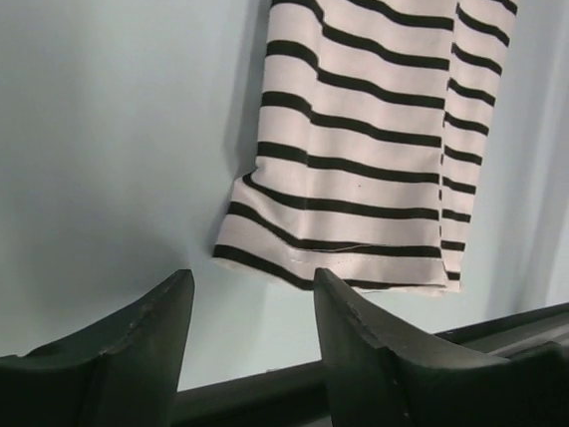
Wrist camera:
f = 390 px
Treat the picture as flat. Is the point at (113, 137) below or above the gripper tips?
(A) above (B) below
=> A
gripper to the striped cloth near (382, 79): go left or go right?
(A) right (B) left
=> A
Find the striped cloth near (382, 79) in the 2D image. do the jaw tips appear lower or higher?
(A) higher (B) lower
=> B
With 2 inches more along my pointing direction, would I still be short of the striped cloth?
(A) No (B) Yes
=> B
